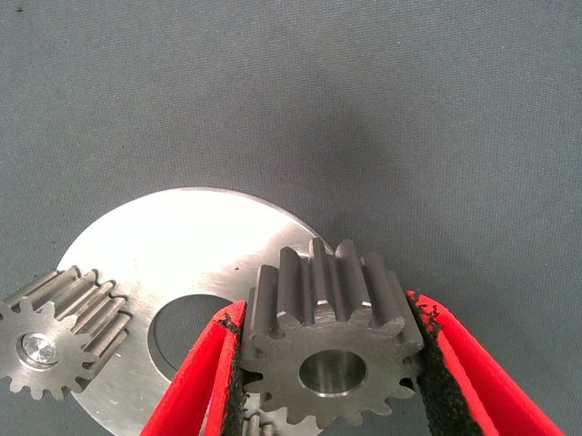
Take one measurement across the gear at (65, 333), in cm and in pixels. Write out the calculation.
Actual size ≈ 4.3 cm
Opposite edges: (65, 271), (65, 392)
Size in pixels = 392 - 271 = 121 px
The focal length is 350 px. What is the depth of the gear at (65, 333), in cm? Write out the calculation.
Depth = focal length * actual size / size in pixels = 350 * 4.3 / 121 = 12.4 cm
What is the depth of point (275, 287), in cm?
8.5
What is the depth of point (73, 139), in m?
0.130
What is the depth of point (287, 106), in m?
0.125
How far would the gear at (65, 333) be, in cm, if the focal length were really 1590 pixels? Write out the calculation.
Depth = focal length * actual size / size in pixels = 1590 * 4.3 / 121 = 56.5 cm
